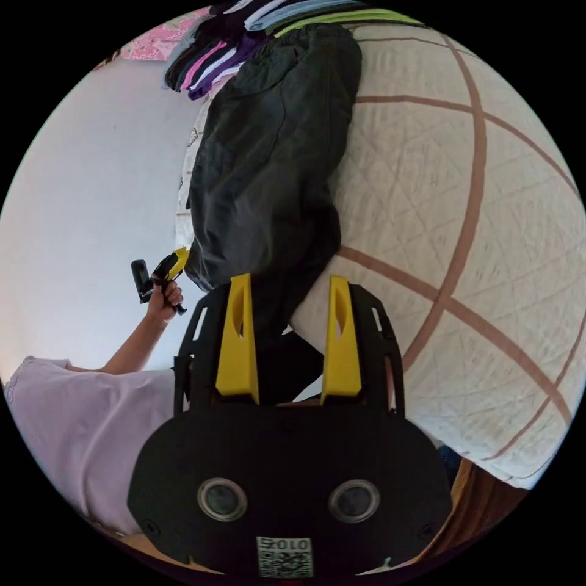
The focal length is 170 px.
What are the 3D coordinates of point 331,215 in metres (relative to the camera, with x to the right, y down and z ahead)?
(0.044, -0.098, 0.182)

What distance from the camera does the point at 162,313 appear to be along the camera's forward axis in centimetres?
34.3

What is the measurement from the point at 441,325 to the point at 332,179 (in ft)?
0.673

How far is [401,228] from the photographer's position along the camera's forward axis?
14.3 centimetres

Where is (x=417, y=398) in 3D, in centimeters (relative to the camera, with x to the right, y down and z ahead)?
(14.4, 11.5, 14.6)

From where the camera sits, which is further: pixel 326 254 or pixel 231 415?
pixel 326 254

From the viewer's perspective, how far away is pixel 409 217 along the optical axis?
134 mm

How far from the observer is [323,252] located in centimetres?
20.1

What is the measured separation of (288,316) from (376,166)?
9.25 inches

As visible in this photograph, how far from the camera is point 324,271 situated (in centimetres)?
21.5

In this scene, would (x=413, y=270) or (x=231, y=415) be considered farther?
(x=413, y=270)

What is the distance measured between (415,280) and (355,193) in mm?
116

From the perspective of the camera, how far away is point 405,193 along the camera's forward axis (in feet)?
0.427

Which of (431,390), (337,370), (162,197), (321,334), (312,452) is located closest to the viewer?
(312,452)

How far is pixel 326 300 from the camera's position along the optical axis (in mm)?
218

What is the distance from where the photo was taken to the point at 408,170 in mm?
119

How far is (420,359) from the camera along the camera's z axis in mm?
144

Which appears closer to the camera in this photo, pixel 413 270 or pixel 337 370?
pixel 337 370

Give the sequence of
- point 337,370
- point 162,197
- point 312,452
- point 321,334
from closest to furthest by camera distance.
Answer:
point 312,452, point 337,370, point 321,334, point 162,197

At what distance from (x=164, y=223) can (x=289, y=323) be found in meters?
0.867

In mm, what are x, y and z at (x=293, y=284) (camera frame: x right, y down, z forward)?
(0, -20, 234)

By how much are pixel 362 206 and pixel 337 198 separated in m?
0.035

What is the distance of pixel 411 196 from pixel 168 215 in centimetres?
97.9
